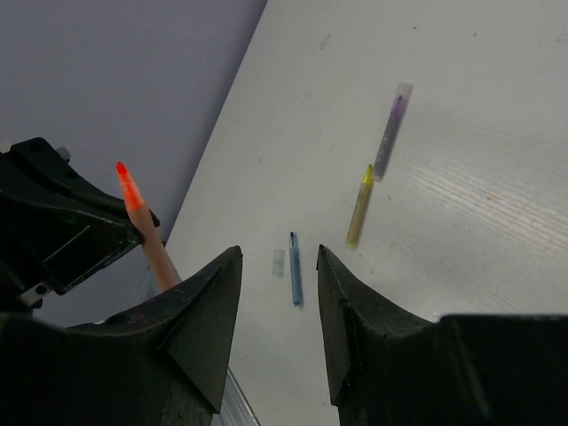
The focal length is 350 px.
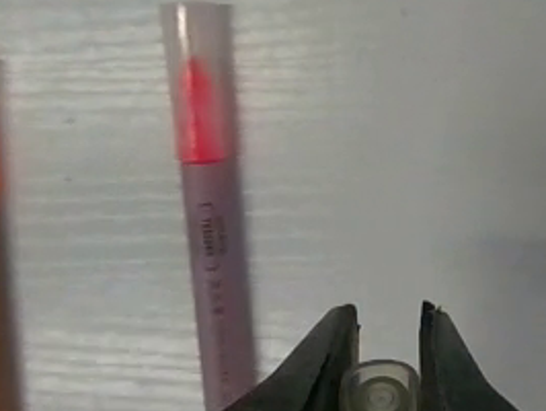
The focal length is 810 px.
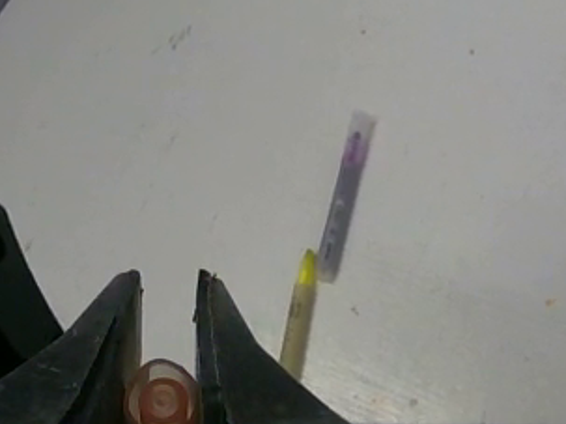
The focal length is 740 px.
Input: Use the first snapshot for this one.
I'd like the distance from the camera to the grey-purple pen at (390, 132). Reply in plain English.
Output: It's roughly 42.1cm from the lens.
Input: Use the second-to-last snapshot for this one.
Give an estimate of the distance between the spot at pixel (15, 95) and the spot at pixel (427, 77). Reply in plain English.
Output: Around 10.7cm, point to point.
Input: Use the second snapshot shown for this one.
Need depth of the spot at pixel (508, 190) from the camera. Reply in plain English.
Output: It's roughly 19.5cm from the lens.
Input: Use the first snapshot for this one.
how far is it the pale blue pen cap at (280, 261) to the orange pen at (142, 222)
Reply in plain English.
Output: I get 34.0cm.
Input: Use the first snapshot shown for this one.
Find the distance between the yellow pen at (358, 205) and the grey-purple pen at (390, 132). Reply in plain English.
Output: roughly 9.6cm
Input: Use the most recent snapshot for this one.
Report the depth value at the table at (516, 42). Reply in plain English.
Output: I'd say 50.2cm.
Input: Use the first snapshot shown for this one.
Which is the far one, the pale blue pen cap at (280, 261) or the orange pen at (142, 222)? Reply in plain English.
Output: The pale blue pen cap is the farther one.
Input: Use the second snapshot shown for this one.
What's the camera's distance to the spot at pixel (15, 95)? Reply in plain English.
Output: I'd say 22.4cm.
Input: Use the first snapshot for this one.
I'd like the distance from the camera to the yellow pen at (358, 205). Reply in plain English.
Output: It's roughly 42.9cm from the lens.
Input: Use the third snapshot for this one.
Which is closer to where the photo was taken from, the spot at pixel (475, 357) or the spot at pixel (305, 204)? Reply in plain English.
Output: The nearer one is the spot at pixel (475, 357).
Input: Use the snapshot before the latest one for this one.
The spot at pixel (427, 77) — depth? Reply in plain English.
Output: Its depth is about 19.6cm.
